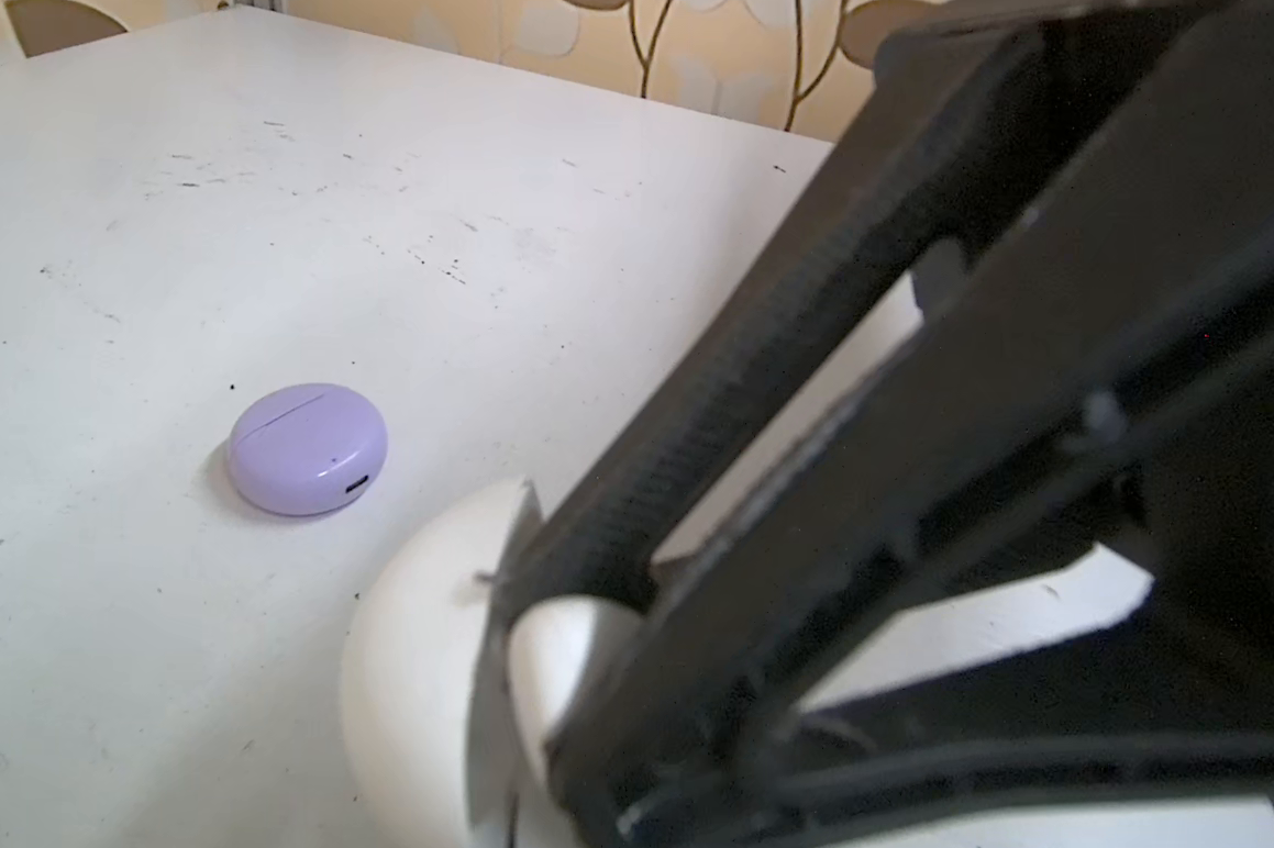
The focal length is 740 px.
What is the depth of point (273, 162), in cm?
44.0
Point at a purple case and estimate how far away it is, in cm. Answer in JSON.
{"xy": [312, 438], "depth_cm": 24.3}
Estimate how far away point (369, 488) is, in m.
0.255
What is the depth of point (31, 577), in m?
0.210
